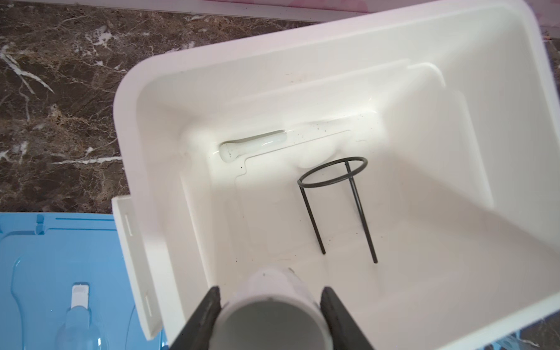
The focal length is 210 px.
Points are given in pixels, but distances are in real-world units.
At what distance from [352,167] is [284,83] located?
188 millimetres

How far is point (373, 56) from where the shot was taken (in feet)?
0.634

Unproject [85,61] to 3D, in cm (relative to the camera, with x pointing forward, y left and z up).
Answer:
(27.7, 26.6, 14.4)

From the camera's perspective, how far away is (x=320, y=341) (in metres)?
0.077

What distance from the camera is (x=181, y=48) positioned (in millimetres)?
302

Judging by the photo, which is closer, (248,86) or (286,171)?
(248,86)

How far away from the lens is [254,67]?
15.7 cm

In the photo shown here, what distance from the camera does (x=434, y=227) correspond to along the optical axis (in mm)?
290

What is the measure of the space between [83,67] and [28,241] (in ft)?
0.725

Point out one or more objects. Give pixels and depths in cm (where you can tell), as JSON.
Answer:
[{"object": "white pestle", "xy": [253, 145], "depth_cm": 30.1}, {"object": "white cup", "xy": [271, 316]}]

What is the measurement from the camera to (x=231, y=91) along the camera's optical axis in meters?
0.179

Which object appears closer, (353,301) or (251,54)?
(251,54)

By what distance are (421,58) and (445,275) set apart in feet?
0.684

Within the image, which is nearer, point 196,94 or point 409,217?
point 196,94

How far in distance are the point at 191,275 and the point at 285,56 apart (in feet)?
0.547

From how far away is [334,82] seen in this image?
0.720ft

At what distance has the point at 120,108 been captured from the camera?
124 mm

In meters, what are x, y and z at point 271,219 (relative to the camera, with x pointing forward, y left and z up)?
(0.306, 0.013, -0.060)
